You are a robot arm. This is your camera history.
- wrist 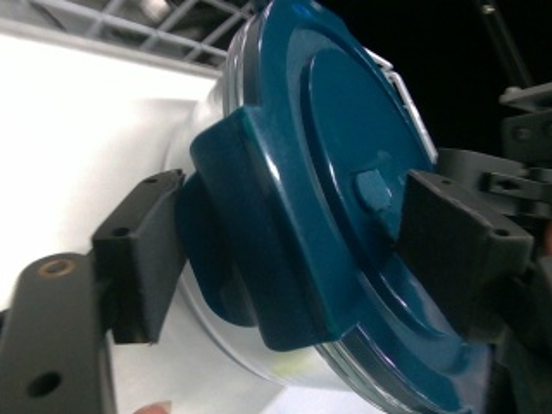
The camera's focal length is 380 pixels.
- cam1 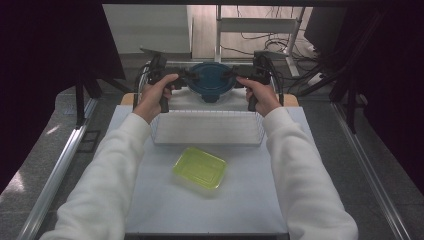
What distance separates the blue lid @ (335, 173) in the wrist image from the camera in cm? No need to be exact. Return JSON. {"estimate_cm": 9}
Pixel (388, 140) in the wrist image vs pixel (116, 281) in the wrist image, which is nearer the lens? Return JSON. {"estimate": "pixel (116, 281) in the wrist image"}
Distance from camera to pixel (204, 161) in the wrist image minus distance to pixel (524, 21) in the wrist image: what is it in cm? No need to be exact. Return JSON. {"estimate_cm": -110}
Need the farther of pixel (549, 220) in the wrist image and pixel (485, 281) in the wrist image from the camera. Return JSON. {"estimate": "pixel (549, 220) in the wrist image"}
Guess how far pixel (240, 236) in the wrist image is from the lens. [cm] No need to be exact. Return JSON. {"estimate_cm": 7}
